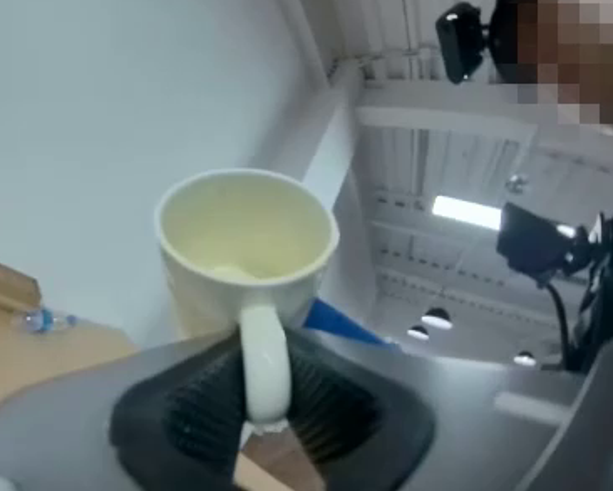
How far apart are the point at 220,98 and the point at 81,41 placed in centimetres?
60.8

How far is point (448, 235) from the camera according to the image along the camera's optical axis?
10.482 feet

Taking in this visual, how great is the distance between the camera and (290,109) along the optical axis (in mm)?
1421

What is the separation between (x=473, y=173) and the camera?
234.5 cm

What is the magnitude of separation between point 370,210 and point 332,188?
6.089ft

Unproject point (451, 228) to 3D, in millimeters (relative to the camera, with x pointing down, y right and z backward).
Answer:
(-168, 1815, -3081)

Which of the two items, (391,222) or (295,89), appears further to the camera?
(391,222)

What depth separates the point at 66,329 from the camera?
0.553 meters

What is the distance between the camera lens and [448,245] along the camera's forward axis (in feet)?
11.098

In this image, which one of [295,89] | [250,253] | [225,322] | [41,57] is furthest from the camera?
[295,89]

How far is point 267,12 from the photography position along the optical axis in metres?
1.002

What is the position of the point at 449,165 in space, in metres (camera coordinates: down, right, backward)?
(-0.746, 1.446, -2.360)

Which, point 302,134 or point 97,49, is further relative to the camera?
point 302,134

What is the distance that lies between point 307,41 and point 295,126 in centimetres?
55.5

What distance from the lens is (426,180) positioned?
2.669m

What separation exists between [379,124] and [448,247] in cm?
228.5

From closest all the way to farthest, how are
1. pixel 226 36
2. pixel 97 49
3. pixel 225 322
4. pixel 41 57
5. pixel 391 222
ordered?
pixel 225 322
pixel 41 57
pixel 97 49
pixel 226 36
pixel 391 222

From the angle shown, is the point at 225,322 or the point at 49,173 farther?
the point at 49,173

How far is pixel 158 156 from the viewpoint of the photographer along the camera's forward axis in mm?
777

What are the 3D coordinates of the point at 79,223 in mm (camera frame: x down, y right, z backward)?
(-47, -707, -597)

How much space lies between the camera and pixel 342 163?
68.68 inches

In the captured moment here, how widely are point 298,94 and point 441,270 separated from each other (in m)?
3.637

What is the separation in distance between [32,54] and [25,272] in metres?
0.648
